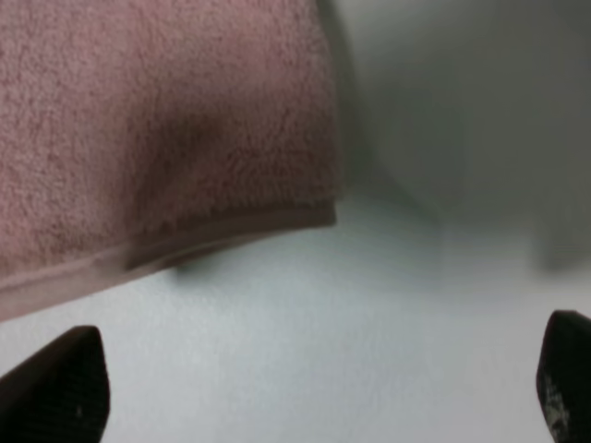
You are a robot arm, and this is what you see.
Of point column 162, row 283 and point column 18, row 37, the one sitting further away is point column 162, row 283.
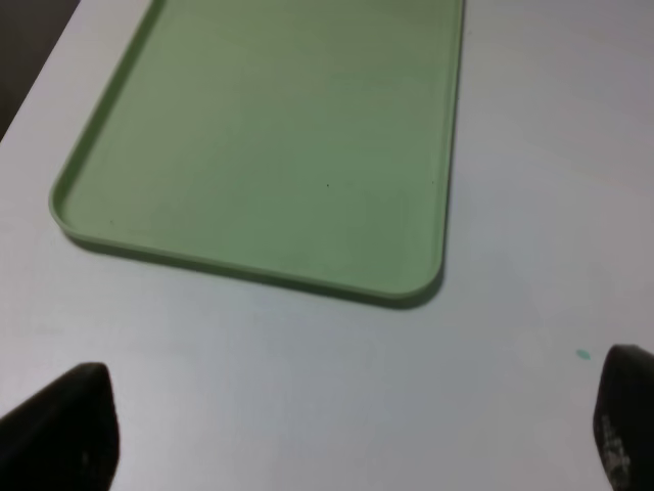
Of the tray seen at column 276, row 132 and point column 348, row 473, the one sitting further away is the tray seen at column 276, row 132.
